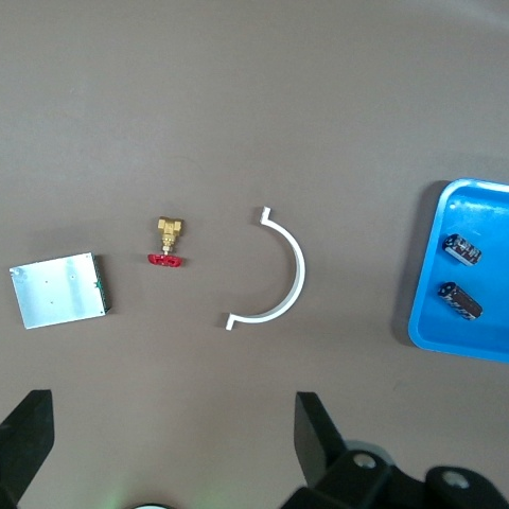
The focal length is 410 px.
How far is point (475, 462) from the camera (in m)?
0.69
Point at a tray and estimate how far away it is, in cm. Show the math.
Position in the image: (491, 214)
Edge pixels: (470, 355), (497, 183)
Apparent size = sqrt((497 - 470)**2 + (355 - 183)**2) = 174 px
Actual size ~ 26.2 cm
Depth = focal length * actual size / apparent size = 410 * 26.2 / 174 = 61.7 cm
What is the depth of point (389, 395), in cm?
67.2
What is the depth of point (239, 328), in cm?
66.2
